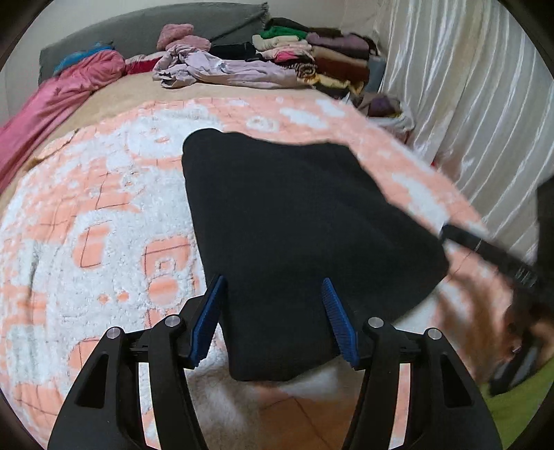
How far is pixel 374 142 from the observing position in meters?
0.422

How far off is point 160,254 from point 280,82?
2.372ft

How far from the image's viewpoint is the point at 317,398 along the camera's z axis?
0.108m

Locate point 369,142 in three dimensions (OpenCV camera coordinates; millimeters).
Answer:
(207, -189, 413)

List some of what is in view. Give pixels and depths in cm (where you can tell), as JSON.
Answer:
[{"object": "orange-and-white fleece blanket", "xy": [104, 215], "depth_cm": 18.1}, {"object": "lilac garment", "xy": [222, 69], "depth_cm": 63.7}, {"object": "pink duvet", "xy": [52, 100]}, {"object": "black garment", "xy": [298, 222], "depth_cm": 15.8}, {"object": "white curtain", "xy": [467, 104]}]

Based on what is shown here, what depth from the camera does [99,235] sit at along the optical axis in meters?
0.164

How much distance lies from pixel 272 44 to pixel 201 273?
5.538 ft

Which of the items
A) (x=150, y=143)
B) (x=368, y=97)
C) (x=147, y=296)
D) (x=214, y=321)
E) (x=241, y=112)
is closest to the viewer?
(x=214, y=321)

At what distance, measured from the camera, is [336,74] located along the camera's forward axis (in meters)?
1.299

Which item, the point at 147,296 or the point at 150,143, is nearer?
the point at 147,296

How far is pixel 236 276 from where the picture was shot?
0.131 metres

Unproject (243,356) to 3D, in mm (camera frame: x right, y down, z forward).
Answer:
(-18, 73, 103)

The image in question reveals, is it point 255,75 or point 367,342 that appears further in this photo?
point 255,75

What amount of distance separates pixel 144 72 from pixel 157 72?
0.493 m

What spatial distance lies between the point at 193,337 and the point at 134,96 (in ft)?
2.627

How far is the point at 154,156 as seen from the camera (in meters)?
0.266

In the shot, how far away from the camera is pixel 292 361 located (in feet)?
0.337

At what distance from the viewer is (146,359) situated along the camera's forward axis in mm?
59
